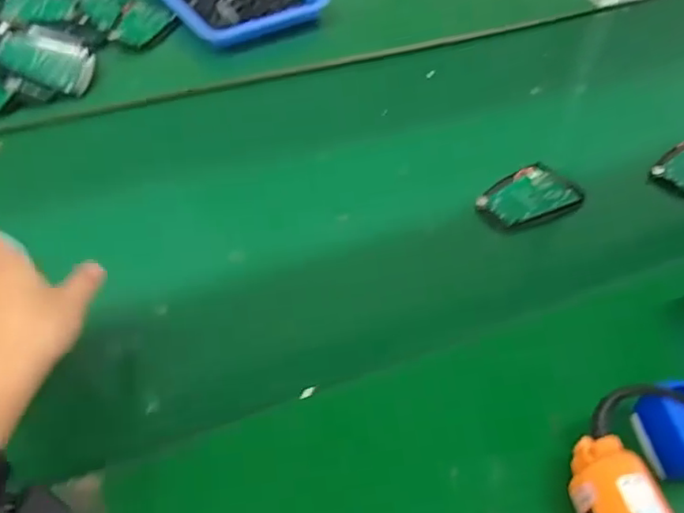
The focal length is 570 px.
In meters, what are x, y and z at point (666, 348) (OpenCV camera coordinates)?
(0.256, 0.073, 0.452)

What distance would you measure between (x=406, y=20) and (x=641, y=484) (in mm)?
935

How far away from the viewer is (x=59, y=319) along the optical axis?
32.1cm

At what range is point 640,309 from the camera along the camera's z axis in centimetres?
46.5

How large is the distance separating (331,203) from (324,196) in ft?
0.038

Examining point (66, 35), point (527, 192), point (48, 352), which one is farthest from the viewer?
point (66, 35)

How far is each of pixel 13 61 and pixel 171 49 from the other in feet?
0.569

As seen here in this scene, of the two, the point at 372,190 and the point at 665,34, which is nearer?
the point at 372,190

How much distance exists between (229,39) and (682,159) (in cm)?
51.0

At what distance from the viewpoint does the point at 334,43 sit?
30.65 inches

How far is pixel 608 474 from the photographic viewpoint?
1.011 ft

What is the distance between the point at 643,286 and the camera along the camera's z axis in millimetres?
469

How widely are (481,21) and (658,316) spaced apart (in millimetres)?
746

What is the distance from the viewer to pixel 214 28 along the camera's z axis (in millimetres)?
684

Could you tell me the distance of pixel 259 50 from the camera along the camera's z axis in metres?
0.714

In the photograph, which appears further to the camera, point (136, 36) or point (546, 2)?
point (546, 2)

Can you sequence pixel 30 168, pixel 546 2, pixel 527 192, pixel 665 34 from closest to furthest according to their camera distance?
1. pixel 527 192
2. pixel 30 168
3. pixel 665 34
4. pixel 546 2

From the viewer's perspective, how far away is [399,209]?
546mm

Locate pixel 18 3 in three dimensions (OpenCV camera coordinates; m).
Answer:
(-0.382, -0.299, 0.677)

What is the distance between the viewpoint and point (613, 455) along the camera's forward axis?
324 millimetres

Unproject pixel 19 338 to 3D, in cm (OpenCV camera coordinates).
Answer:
(-16.7, 4.2, 29.7)

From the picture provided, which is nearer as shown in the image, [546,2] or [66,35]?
[66,35]

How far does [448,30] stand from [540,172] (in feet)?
1.993
